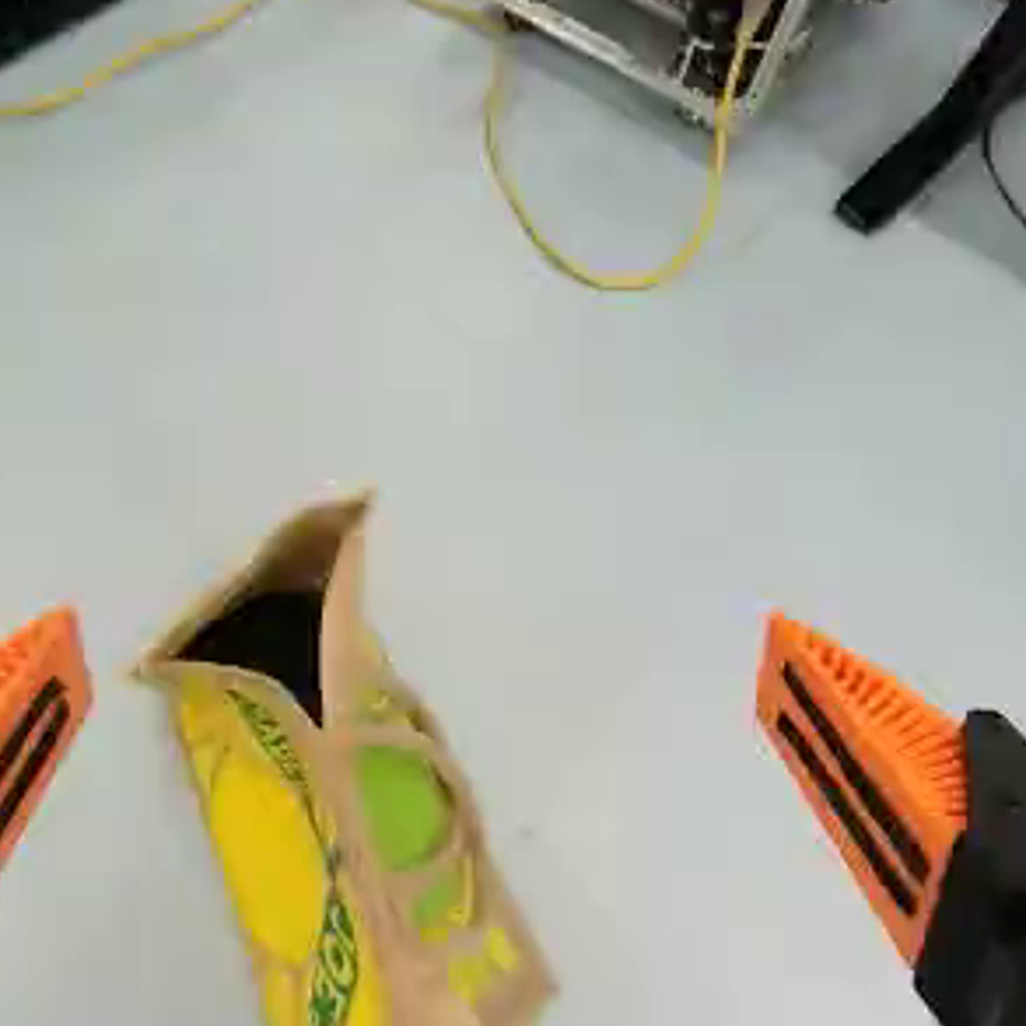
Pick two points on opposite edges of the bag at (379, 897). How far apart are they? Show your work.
Physical size: about 21.0 cm
Edge pixels: (249, 948), (487, 856)
Size in pixels = sqrt((487 - 249)^2 + (948 - 856)^2) = 255 px
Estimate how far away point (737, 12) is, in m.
0.99
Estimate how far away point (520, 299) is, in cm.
104.0
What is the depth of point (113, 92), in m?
1.19
